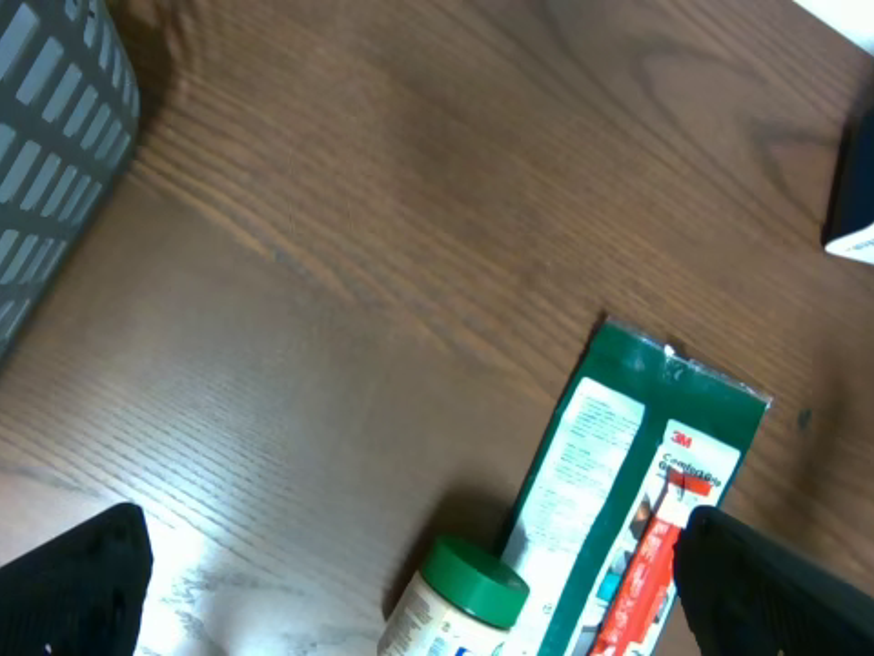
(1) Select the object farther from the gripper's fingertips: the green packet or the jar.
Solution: The green packet
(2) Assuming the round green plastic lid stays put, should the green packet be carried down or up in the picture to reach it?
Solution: Down
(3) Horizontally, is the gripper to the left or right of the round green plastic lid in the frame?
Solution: Left
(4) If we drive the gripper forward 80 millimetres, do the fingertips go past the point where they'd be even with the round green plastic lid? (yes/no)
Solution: No
